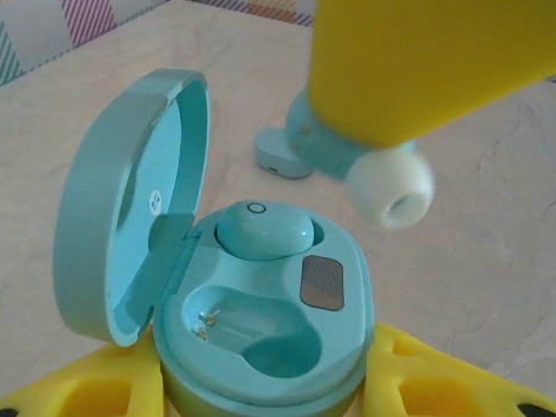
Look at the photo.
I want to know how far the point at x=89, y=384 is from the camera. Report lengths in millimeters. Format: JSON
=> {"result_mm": 69}
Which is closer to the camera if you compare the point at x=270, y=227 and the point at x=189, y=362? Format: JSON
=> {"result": "point at x=189, y=362"}
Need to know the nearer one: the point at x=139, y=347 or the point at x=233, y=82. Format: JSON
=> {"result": "point at x=139, y=347"}
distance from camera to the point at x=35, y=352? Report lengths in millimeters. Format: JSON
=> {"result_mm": 290}
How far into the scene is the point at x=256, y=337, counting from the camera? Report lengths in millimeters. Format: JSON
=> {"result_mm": 82}
